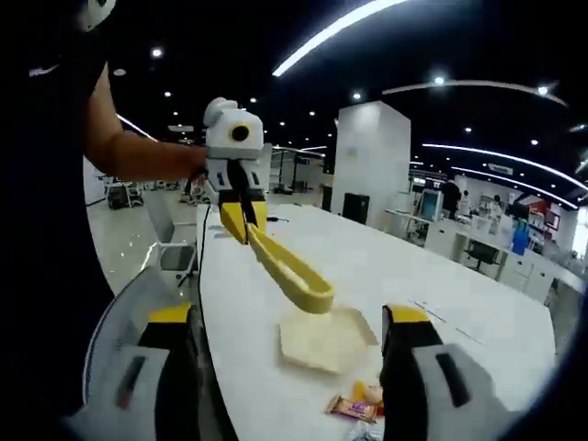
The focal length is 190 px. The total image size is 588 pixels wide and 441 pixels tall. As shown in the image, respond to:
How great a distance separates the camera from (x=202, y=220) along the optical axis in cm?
114.5

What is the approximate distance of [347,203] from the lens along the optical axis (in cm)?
301.4

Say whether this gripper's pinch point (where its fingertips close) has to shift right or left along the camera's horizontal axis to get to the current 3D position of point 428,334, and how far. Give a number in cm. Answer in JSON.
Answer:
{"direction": "right", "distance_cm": 5.3}

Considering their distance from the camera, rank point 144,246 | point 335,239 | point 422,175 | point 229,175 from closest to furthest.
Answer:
point 229,175, point 335,239, point 144,246, point 422,175

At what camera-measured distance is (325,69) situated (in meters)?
2.167

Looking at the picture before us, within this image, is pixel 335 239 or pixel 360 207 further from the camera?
pixel 360 207

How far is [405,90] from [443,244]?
92.07 inches

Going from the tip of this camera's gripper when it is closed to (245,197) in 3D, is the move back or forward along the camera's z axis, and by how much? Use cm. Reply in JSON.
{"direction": "forward", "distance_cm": 10.1}

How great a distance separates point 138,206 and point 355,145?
19.792 feet

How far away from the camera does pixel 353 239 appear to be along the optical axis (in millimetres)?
1083

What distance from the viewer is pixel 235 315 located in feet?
1.364

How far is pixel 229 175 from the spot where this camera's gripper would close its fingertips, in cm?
20.3

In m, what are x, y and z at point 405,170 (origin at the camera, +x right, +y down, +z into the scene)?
(2.149, -0.987, 3.077)

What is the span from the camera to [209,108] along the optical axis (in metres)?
0.216

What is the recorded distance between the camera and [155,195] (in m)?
1.330

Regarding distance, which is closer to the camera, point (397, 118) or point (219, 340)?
point (219, 340)

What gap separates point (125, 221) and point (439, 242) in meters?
5.732

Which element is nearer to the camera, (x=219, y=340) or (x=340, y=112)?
(x=219, y=340)

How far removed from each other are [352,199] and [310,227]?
6.376ft

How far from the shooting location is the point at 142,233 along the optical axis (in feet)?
9.095

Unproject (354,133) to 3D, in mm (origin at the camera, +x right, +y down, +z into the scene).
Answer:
(1135, -1602, 3080)

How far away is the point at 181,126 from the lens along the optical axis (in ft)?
15.744

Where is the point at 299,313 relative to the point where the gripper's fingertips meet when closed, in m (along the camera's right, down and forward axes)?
(0.011, 0.159, 0.296)

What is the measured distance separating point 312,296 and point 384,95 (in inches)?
143.71

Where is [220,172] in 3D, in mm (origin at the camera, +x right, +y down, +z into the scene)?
(-92, -66, 234)

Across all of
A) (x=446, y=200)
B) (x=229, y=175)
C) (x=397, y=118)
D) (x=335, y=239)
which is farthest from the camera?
(x=446, y=200)

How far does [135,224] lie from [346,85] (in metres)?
4.840
